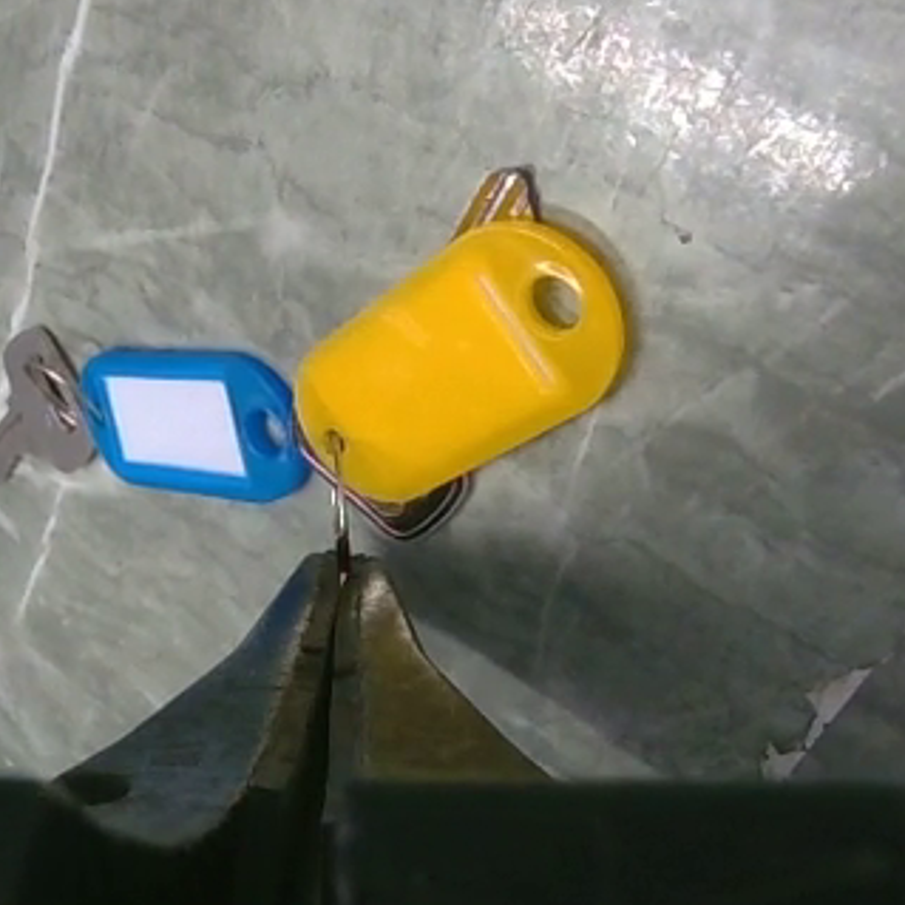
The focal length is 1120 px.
how wide would u say the yellow tag is
Give it in millimetres. -> It measures about 22 mm.
Which has the larger depth value, the yellow tag or the silver key at 41,426? -> That would be the silver key.
